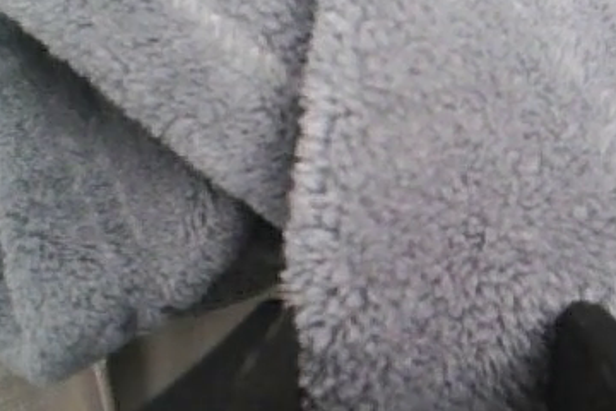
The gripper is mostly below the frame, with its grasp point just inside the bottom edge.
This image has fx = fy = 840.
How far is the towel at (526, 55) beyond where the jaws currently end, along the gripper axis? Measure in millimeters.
20 millimeters.

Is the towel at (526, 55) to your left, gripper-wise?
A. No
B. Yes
A. No

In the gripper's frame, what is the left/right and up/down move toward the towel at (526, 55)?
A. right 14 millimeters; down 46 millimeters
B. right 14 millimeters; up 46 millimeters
B. right 14 millimeters; up 46 millimeters

